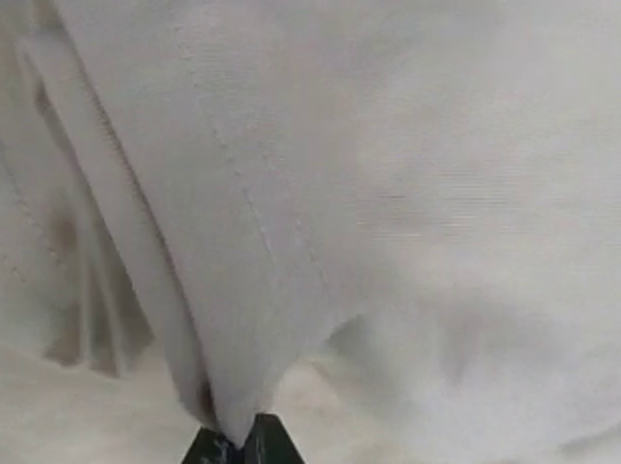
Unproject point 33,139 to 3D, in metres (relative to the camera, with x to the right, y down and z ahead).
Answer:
(-0.053, -0.018, 0.149)

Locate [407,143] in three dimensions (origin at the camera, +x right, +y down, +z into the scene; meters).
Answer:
(0.021, -0.019, 0.179)

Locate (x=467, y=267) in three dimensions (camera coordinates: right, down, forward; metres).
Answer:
(0.037, 0.009, 0.188)

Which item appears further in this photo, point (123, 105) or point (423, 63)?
point (423, 63)

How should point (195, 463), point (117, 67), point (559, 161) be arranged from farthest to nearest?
point (559, 161)
point (117, 67)
point (195, 463)

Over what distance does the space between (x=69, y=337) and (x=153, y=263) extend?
2.5cm

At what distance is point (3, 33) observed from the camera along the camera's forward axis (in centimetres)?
14.9

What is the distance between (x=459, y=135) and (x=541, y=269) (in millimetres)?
41

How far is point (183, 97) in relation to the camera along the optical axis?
154 mm

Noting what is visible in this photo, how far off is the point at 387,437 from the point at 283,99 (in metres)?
0.090

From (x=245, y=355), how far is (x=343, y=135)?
52mm

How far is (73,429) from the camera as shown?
0.563 feet

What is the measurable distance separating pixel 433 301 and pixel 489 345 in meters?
0.020

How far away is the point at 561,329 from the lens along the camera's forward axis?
0.200m

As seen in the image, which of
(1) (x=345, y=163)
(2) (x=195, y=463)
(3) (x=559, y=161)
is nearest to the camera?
(2) (x=195, y=463)

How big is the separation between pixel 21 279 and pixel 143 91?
43 mm

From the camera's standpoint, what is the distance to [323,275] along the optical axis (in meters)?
0.168

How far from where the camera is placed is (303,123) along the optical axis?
168 millimetres

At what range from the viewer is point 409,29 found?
0.174 metres

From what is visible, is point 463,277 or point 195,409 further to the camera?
point 463,277

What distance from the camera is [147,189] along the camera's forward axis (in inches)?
5.92

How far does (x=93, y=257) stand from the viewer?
153 millimetres
